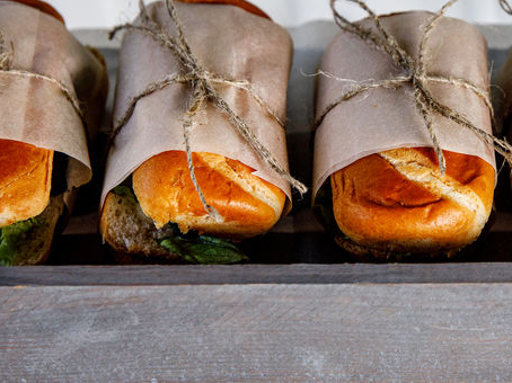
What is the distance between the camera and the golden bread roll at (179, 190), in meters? The golden bread roll at (179, 190) sits about 0.621 m away.
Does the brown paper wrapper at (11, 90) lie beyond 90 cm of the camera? No.
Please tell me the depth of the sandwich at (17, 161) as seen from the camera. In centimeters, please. Approximately 62.7 cm.
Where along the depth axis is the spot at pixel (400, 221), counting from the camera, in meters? 0.615 m from the camera.
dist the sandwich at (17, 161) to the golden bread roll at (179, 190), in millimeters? approx 71 mm
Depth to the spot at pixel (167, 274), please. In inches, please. Depth: 23.2 in.
